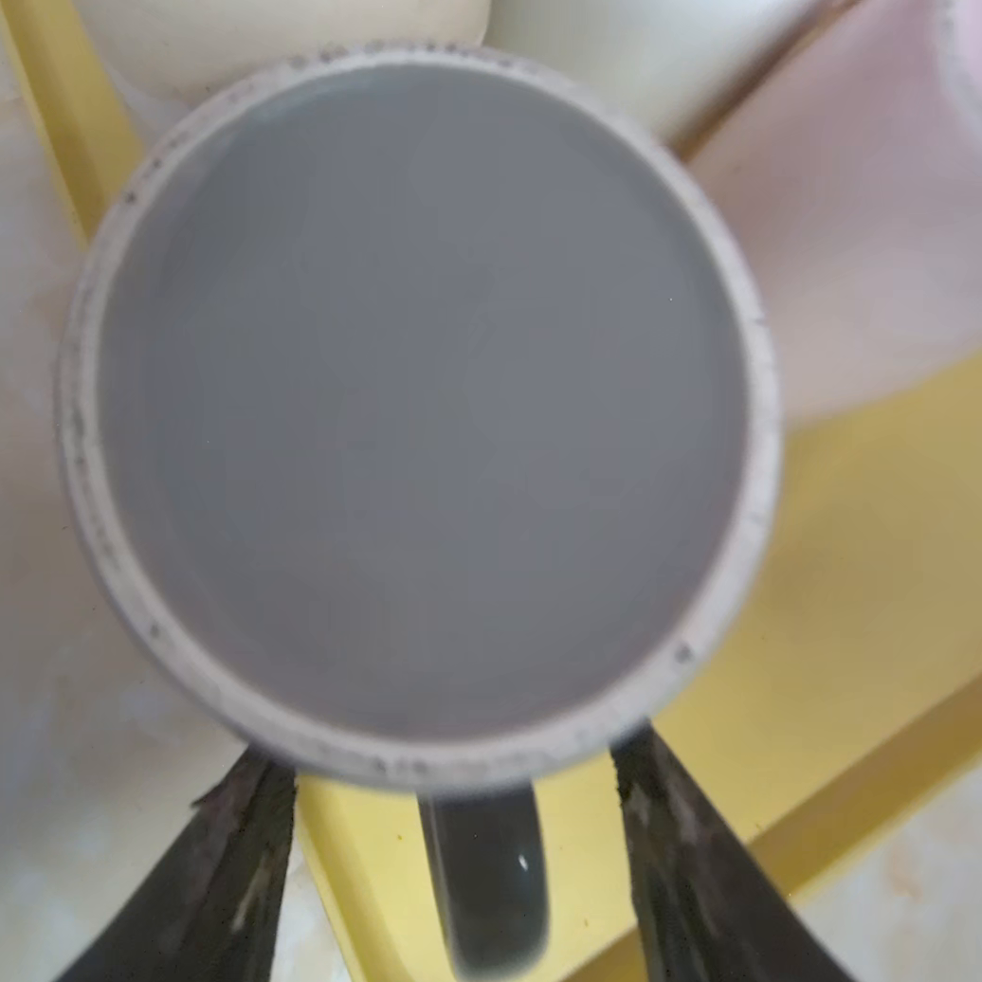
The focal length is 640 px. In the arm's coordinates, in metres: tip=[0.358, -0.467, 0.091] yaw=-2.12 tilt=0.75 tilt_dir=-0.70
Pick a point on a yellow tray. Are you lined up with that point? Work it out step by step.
Yellow tray: at (978, 538)
Where the gripper would land if lowered straight down: (443, 781)
Gap right in the image ~ 0.179 m
Gap up in the image ~ 0.041 m
Image right, in the arm's axes = (cos(yaw), sin(yaw)) = (cos(-2.12), sin(-2.12)) = (-0.522, -0.853)
Image up, in the arm's axes = (-sin(yaw), cos(yaw)) = (0.853, -0.522)
Move = gap right * image right + gap up * image up = 0.179 * (-0.522, -0.853) + 0.041 * (0.853, -0.522) = (-0.058, -0.174) m
New position = tip + move = (0.358, -0.467) + (-0.058, -0.174) = (0.300, -0.641) m
Length of the move = sqrt((-0.058)**2 + (-0.174)**2) = 0.183 m
Lined up (within 0.02 m)? 0.183 >= 0.02, so no
